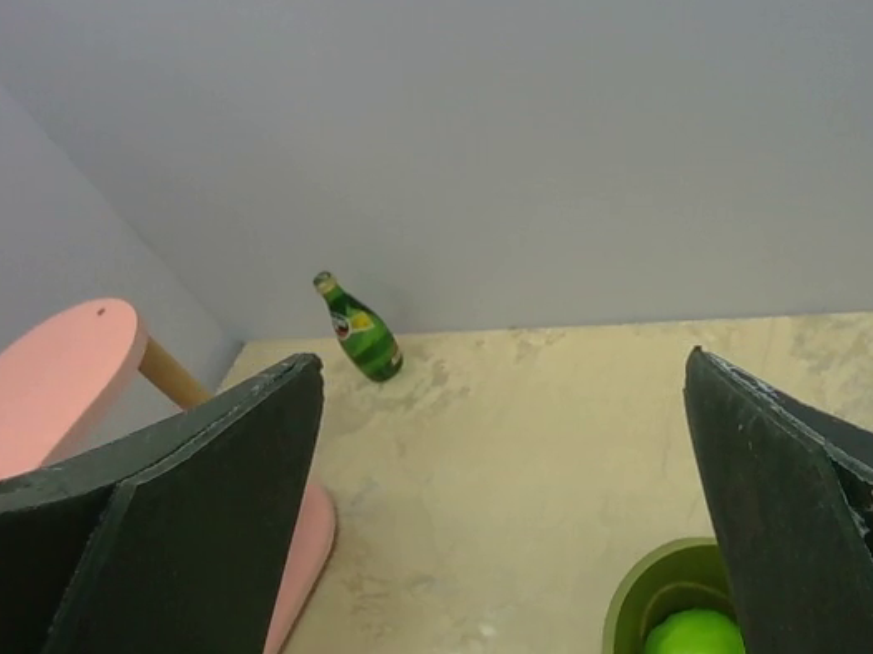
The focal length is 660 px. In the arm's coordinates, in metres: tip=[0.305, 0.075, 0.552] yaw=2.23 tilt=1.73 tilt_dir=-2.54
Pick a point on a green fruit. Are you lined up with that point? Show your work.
Green fruit: pixel (694, 638)
Spot straight below the gripper: below the image
Gap right in the image ≈ 0.000 m
Gap up in the image ≈ 0.081 m
Image right, in the arm's axes = (cos(yaw), sin(yaw)) = (cos(2.23), sin(2.23)) = (-0.612, 0.790)
Image up, in the arm's axes = (-sin(yaw), cos(yaw)) = (-0.790, -0.612)
Move = gap right * image right + gap up * image up = 0.000 * (-0.612, 0.790) + 0.081 * (-0.790, -0.612) = (-0.064, -0.050) m
New position = tip + move = (0.305, 0.075) + (-0.064, -0.050) = (0.241, 0.025) m
Length of the move = sqrt((-0.064)^2 + (-0.050)^2) = 0.081 m
Lined up (within 0.02 m)? 0.081 >= 0.02, so no
